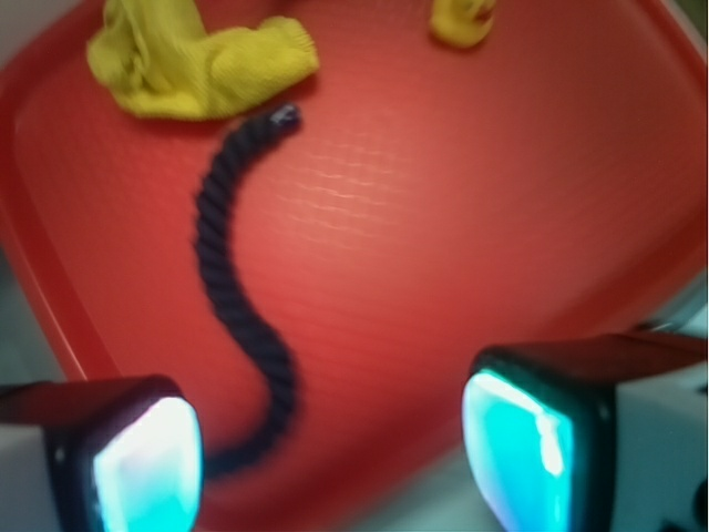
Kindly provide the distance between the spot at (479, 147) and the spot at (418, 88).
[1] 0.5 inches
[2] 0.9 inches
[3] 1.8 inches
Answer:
[3] 1.8 inches
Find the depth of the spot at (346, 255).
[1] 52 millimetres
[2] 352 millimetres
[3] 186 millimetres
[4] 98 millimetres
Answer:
[3] 186 millimetres
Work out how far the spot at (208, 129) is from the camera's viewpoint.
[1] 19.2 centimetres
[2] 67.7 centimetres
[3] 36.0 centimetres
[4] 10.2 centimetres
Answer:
[1] 19.2 centimetres
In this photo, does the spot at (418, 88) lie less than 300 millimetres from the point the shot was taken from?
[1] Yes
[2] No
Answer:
[1] Yes
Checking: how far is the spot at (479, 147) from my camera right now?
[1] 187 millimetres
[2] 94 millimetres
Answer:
[1] 187 millimetres
